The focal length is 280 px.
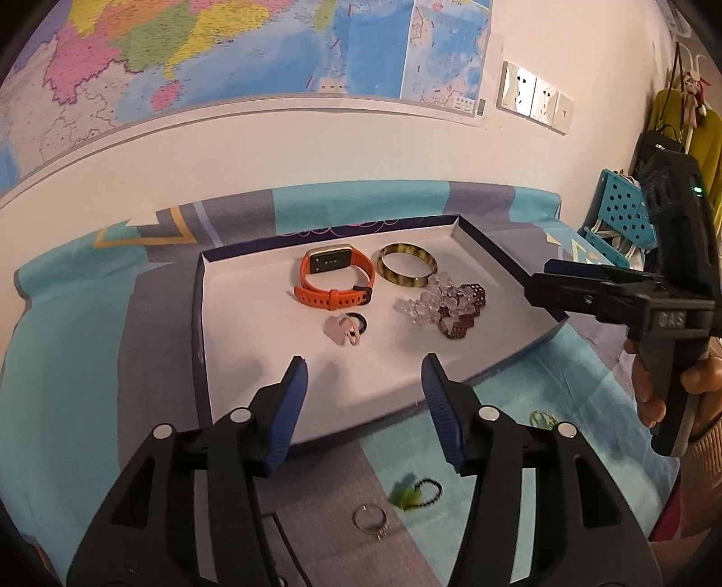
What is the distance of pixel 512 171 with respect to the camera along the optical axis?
0.44m

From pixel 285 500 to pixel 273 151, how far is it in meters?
0.32

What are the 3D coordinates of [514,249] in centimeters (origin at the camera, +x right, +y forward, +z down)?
(20.9, 34.2, -5.7)

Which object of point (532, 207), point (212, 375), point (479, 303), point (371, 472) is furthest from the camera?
point (532, 207)

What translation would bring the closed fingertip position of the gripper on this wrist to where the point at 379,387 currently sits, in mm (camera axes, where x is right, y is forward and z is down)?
(11, 51, 31)

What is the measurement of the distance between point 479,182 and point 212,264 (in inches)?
16.69

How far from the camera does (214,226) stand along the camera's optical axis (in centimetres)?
28.0

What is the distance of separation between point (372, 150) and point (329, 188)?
0.253 feet

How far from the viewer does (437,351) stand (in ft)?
0.68

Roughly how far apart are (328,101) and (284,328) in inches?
9.89

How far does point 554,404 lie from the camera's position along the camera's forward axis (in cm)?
17.4

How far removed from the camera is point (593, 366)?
0.662 feet

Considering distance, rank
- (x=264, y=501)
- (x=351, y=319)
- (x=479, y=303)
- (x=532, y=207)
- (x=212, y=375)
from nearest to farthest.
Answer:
(x=264, y=501) → (x=212, y=375) → (x=351, y=319) → (x=479, y=303) → (x=532, y=207)

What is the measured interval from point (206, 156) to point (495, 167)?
17.53 inches

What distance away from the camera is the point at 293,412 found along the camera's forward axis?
0.09 meters

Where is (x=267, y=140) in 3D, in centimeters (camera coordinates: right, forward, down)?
(-10.7, 26.7, -16.9)

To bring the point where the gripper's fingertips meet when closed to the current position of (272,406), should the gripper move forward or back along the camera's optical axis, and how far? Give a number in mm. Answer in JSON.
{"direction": "back", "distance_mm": 49}

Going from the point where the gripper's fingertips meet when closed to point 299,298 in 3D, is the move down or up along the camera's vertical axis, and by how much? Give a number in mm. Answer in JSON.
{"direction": "up", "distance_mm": 28}

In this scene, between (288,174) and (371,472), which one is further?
(288,174)

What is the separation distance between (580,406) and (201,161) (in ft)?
1.48

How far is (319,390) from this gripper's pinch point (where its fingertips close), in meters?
0.06

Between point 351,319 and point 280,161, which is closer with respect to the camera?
point 351,319

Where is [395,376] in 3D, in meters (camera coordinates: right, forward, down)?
(0.023, 0.189, 0.060)

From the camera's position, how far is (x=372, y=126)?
302 mm

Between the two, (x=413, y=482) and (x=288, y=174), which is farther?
(x=288, y=174)

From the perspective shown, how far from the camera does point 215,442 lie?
0.06 m

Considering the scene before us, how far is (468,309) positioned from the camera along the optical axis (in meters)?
0.24
